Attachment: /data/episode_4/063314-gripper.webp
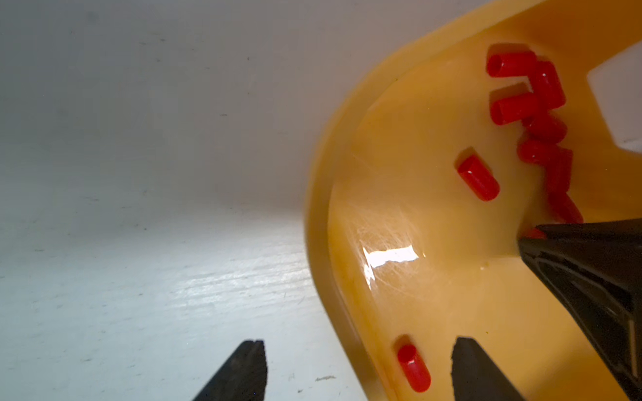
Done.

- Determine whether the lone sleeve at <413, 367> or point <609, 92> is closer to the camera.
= point <609, 92>
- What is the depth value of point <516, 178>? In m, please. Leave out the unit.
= 0.166
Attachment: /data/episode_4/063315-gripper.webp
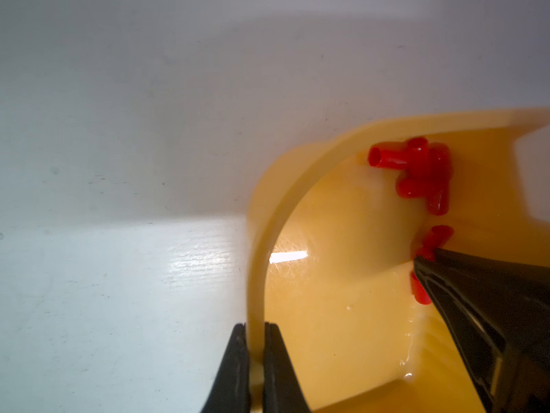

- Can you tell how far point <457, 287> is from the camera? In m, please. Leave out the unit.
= 0.133
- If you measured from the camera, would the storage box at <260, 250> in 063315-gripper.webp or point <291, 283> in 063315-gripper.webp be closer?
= storage box at <260, 250> in 063315-gripper.webp
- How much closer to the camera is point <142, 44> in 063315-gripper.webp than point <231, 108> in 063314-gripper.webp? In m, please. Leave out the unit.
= 0.030
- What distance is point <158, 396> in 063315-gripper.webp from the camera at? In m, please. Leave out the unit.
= 0.164
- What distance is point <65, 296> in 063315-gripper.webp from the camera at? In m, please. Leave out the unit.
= 0.127
